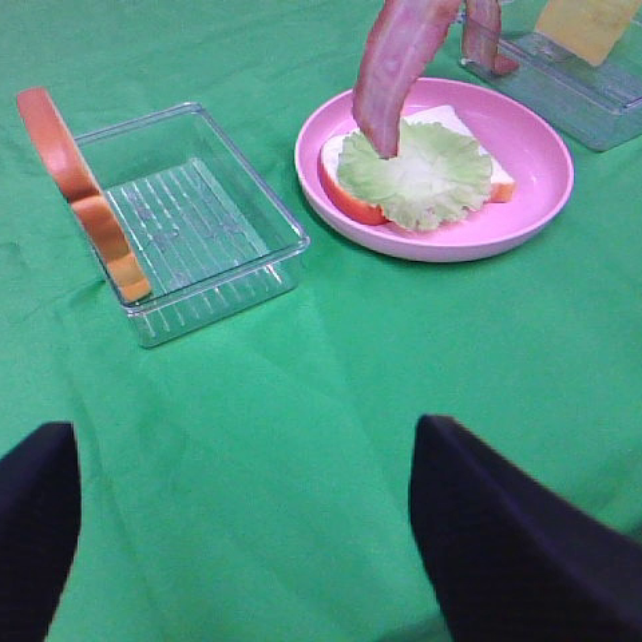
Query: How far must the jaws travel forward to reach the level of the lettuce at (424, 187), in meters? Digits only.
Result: 0.388
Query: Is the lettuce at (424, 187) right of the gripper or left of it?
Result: right
